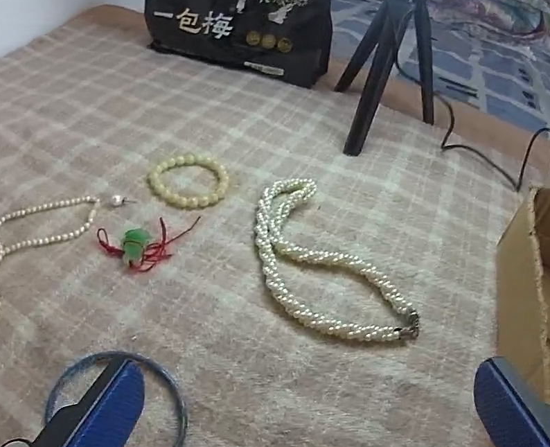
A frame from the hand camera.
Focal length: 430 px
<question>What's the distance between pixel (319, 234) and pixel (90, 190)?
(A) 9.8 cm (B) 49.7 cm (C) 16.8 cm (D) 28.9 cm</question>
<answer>(C) 16.8 cm</answer>
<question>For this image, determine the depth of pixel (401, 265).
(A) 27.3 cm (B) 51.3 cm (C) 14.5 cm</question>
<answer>(A) 27.3 cm</answer>
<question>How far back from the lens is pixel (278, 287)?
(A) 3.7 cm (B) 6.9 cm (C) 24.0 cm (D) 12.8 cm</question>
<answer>(C) 24.0 cm</answer>
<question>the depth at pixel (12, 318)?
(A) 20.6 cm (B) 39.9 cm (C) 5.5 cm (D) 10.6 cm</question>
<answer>(A) 20.6 cm</answer>
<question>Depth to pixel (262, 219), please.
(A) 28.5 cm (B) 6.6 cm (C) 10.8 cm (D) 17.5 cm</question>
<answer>(A) 28.5 cm</answer>
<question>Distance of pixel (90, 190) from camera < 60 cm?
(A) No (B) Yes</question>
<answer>(B) Yes</answer>
